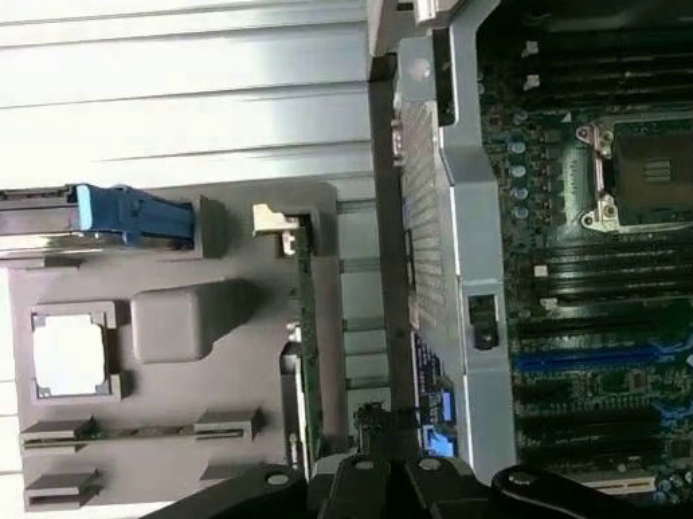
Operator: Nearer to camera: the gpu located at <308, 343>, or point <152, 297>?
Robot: point <152, 297>
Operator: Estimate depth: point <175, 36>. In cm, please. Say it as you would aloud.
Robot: thirty-five centimetres
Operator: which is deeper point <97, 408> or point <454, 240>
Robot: point <97, 408>
